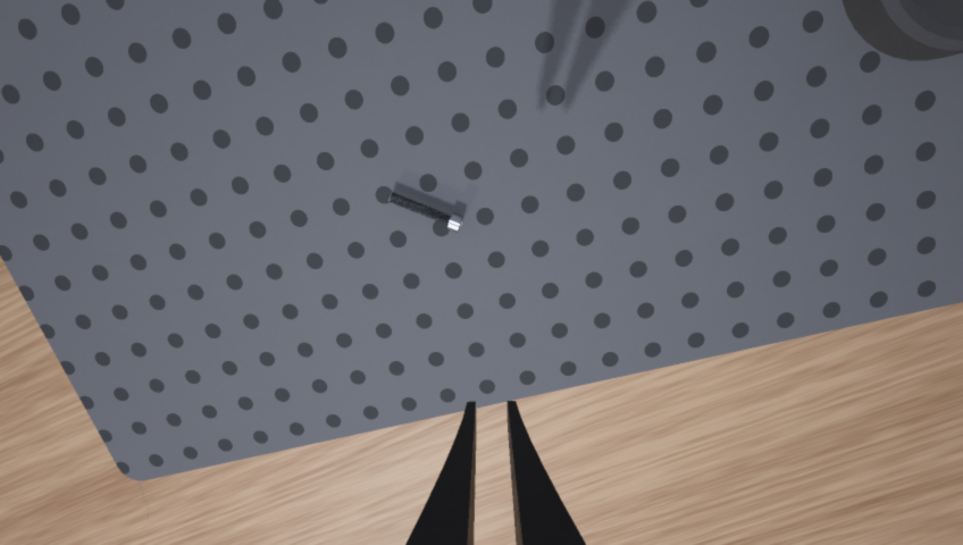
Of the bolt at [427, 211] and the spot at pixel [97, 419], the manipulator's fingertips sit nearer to the bolt at [427, 211].
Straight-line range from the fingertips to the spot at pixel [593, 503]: 185 mm.
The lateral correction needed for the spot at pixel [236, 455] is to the left.
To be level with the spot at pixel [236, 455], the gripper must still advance 111 mm.
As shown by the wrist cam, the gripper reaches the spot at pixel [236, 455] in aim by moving down.
